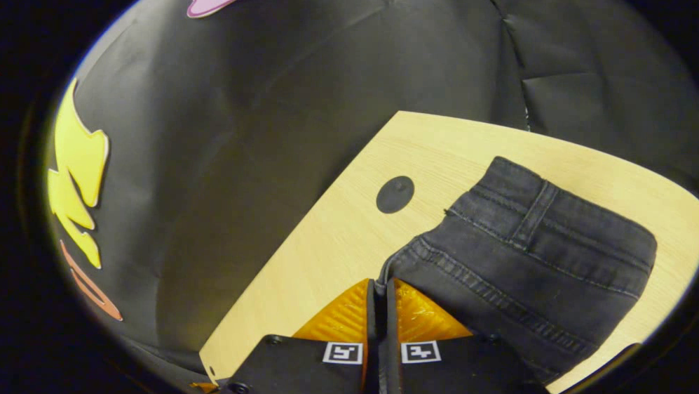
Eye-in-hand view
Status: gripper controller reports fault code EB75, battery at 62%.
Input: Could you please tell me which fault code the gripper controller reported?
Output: EB75
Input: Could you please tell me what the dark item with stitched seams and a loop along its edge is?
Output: A folded pair of dark jeans
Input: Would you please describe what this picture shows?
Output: A gripper with orange finger pads and black-and-white markers is over folded dark jeans on a light wooden board, with a black backdrop and colourful flat shapes around it.
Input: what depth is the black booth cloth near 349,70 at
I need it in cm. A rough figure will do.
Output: About 31cm.
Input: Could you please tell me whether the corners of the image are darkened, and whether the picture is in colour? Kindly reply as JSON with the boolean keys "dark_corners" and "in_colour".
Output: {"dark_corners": true, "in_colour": true}
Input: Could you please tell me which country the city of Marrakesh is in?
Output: Morocco
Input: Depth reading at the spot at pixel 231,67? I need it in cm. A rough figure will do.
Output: About 22cm.
